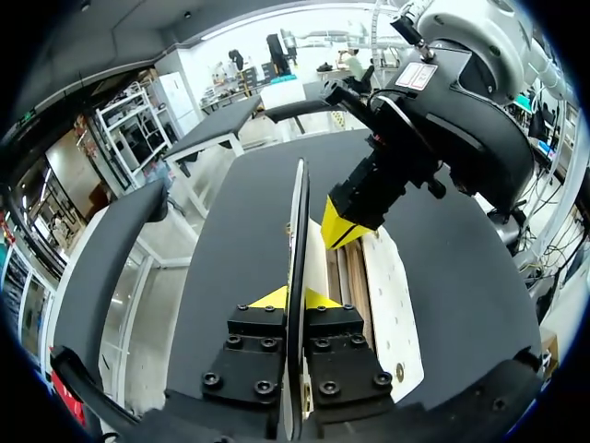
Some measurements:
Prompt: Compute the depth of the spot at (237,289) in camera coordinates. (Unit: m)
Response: 0.33 m.

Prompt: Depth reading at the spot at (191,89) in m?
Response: 3.61 m.

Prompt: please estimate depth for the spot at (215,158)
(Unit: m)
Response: 2.96 m.

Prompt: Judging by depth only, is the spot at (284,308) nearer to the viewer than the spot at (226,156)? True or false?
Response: True.

